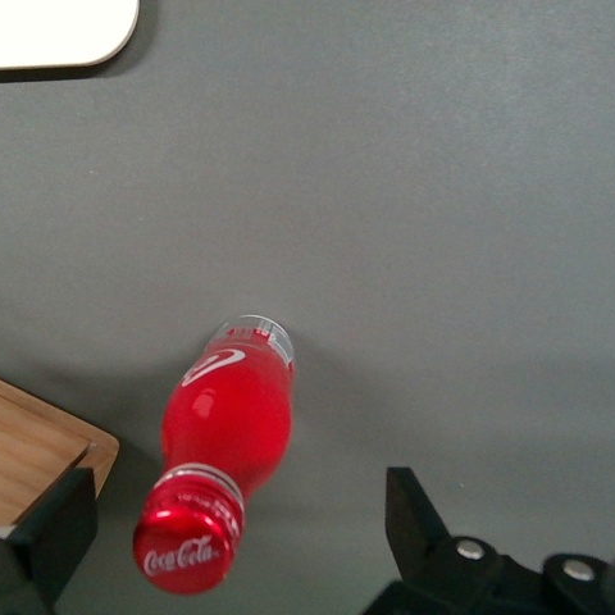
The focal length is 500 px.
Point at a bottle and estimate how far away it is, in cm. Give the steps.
Position in the image: (227, 419)
Opposite edges: (162, 436), (272, 473)
Size in pixels = √((272 - 162)² + (473 - 436)²) = 116 px
Real size ≈ 4.0 cm
Depth = focal length × real size / size in pixels = 500 × 4.0 / 116 = 17.2 cm
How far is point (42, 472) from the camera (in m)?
0.234
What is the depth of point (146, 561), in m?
0.130
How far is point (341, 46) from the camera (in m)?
0.282
